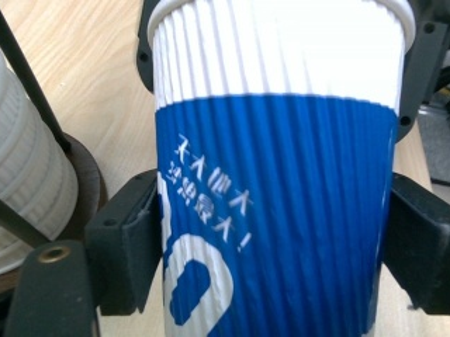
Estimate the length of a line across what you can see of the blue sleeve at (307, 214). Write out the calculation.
Physical span: about 5.0 cm
Endpoints: (165, 214), (386, 214)
Span in the image = 386 - 165 = 221 px
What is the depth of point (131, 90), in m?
0.229
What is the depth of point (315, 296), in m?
0.060
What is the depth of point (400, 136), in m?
0.099
